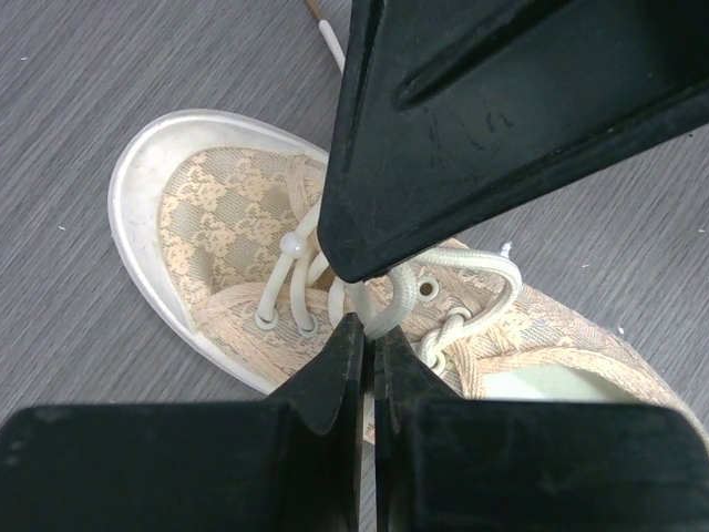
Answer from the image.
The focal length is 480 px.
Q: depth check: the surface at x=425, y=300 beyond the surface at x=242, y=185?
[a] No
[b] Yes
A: a
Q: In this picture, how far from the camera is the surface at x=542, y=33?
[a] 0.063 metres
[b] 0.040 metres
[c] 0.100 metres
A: a
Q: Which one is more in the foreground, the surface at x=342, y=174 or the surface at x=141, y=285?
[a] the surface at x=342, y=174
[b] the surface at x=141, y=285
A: a
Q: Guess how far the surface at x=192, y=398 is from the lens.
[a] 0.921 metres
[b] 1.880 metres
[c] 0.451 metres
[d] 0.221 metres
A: d
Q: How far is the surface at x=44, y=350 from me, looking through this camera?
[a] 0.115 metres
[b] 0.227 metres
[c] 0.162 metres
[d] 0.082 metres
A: b
